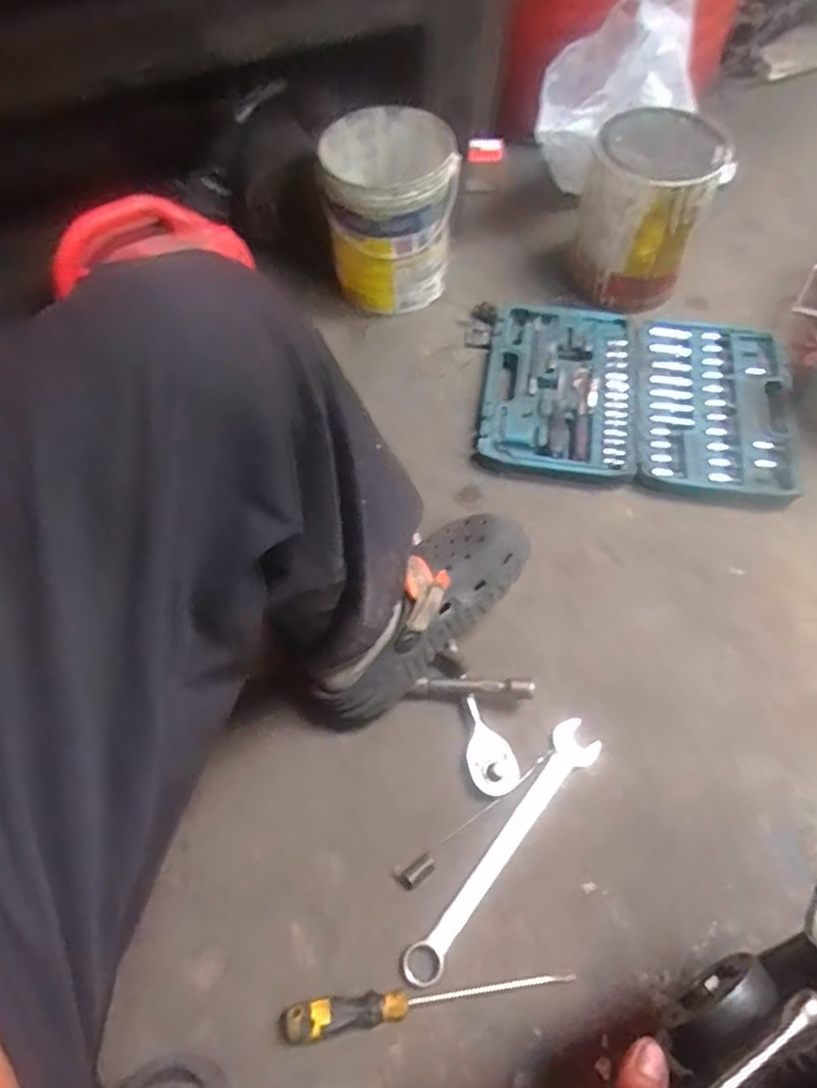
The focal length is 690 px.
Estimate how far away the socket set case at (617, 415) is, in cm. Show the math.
Opposite edges: (481, 386), (793, 422)
Real size across the view ~ 41.2 cm
Apparent size = sqrt((793 - 481)**2 + (422 - 386)**2) = 314 px
Depth = focal length * real size / apparent size = 690 * 41.2 / 314 = 90.5 cm
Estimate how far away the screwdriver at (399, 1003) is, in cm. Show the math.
Opposite edges: (281, 1039), (574, 974)
Real size across the view ~ 25.9 cm
Apparent size = sqrt((574 - 281)**2 + (1039 - 974)**2) = 300 px
Depth = focal length * real size / apparent size = 690 * 25.9 / 300 = 59.6 cm
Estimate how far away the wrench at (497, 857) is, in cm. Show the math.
Opposite edges: (581, 723), (400, 975)
Real size across the view ~ 29.7 cm
Apparent size = sqrt((581 - 400)**2 + (975 - 723)**2) = 310 px
Depth = focal length * real size / apparent size = 690 * 29.7 / 310 = 66.1 cm
